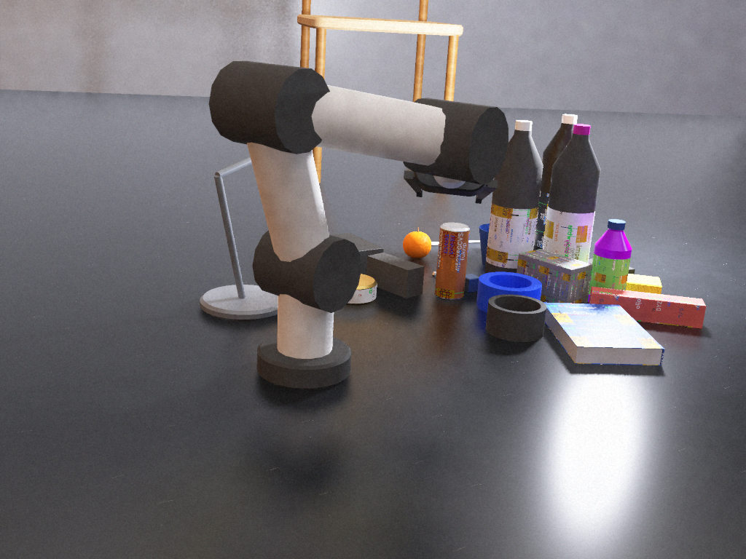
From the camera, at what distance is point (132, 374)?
1168mm

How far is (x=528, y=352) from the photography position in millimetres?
1325

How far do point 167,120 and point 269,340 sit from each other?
253.2 centimetres

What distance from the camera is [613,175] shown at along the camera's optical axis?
287.5 cm

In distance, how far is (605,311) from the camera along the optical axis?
144.6 centimetres

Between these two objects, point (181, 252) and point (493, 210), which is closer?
point (493, 210)

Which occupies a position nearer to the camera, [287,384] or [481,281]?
[287,384]

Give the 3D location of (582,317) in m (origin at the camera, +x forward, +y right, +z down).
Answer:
(1.408, 0.345, 0.063)

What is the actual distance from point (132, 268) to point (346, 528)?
0.91 metres

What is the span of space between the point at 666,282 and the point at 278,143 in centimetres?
102.9

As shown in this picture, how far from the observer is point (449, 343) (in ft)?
4.40

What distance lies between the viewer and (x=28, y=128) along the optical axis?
10.285 feet

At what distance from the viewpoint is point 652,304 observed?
1.48 meters

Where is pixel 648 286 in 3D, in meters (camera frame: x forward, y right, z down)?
(1.612, 0.518, 0.013)

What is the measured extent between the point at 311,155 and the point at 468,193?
30.6 centimetres

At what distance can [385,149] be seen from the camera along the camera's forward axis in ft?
3.53

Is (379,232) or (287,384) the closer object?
(287,384)
